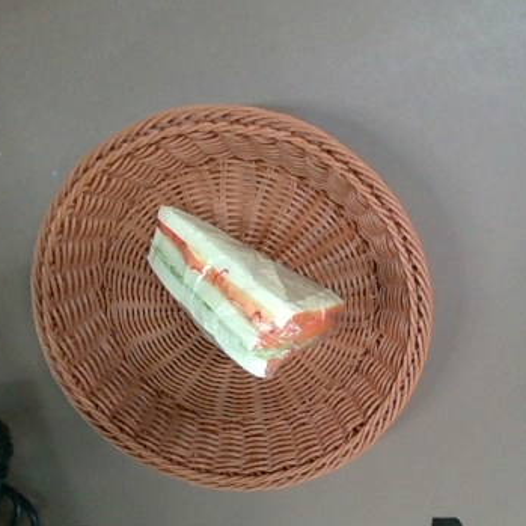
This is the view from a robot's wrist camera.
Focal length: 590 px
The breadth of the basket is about 11.4 inches.
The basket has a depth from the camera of 17.3 inches.
